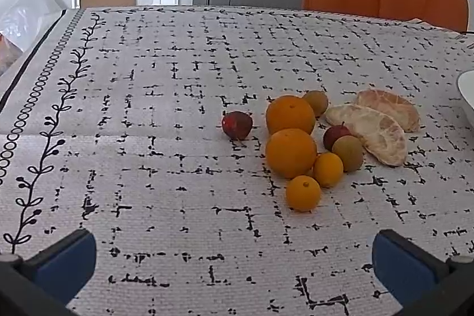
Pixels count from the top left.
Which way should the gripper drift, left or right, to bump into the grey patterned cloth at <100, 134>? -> left
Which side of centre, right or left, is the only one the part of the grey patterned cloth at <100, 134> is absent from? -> right
